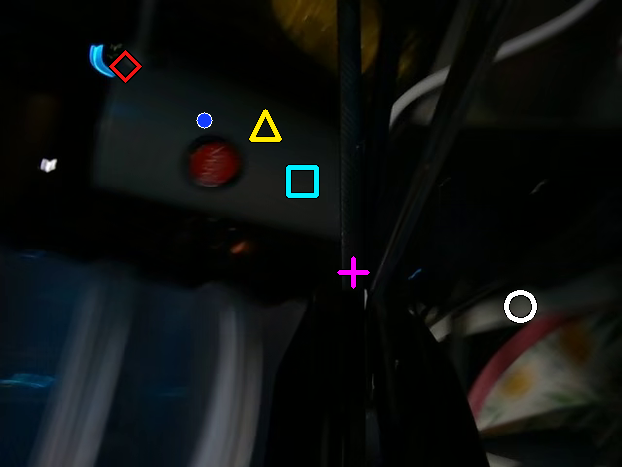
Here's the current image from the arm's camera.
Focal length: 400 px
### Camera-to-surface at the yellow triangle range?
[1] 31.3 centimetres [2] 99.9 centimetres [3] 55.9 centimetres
1

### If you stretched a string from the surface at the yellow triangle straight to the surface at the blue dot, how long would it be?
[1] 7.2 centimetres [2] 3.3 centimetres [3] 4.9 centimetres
3

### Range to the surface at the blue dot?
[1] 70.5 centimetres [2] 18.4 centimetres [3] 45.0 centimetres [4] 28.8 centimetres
4

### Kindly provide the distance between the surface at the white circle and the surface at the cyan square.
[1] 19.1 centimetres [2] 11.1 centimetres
1

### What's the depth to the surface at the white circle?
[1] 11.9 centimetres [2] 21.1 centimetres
2

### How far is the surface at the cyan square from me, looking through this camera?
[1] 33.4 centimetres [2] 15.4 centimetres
1

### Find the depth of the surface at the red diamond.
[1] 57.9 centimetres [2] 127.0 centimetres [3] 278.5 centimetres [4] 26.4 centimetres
4

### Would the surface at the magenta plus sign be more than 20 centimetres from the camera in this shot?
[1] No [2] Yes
1

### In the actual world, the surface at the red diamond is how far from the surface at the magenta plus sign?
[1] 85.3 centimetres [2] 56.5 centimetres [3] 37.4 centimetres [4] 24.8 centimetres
4

